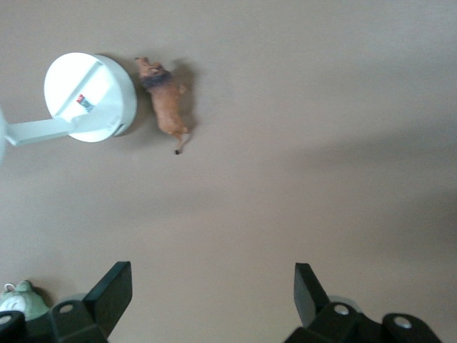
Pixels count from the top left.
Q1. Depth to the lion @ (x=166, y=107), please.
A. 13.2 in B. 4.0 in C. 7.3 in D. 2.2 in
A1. A.

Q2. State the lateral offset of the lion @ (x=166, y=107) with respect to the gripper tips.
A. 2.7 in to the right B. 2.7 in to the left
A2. B.

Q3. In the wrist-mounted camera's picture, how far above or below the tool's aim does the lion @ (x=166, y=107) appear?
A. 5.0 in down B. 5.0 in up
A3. B.

